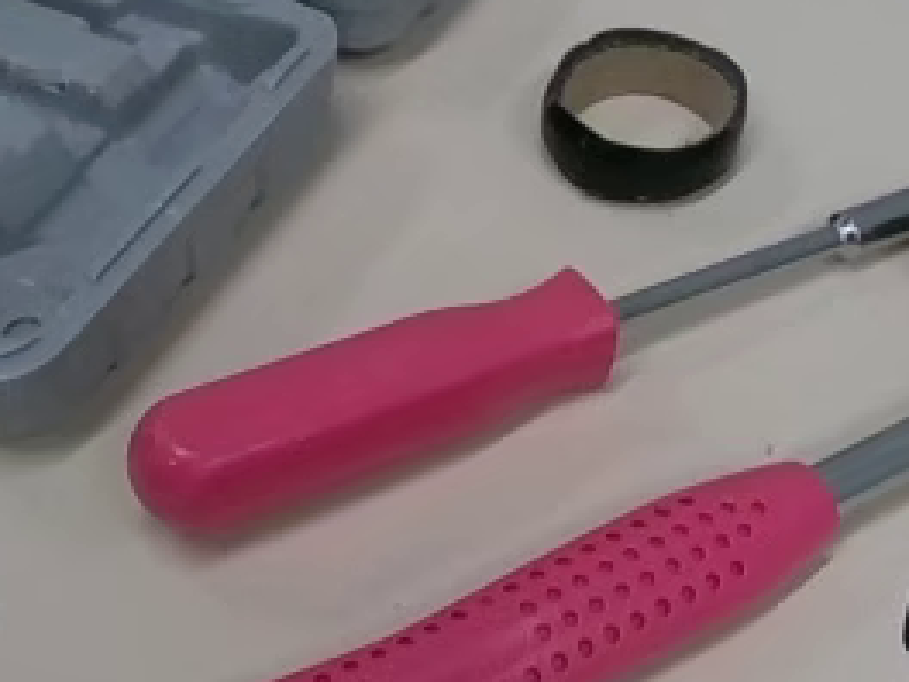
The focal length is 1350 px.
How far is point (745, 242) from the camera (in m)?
0.261
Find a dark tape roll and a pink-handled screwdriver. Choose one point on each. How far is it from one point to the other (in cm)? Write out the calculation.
Dark tape roll: pixel (676, 70), depth: about 28.7 cm
Pink-handled screwdriver: pixel (242, 449), depth: about 21.5 cm
Gap across the image: about 12.1 cm
Depth gap = 28.7 - 21.5 = 7.2 cm
Total distance = sqrt(gap across the image^2 + depth gap^2) = sqrt(12.1^2 + 7.2^2) = 14.1 cm
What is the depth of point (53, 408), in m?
0.236
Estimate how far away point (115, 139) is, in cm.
28.0
